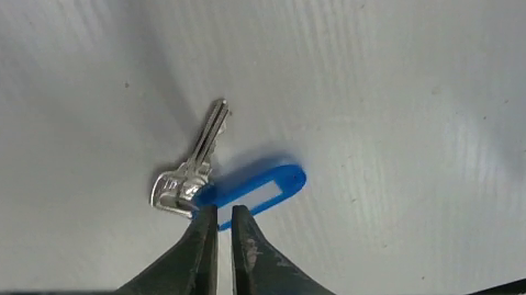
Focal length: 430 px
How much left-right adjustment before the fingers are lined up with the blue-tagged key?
0.6 in to the right.
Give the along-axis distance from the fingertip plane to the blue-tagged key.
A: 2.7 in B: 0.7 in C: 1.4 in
B
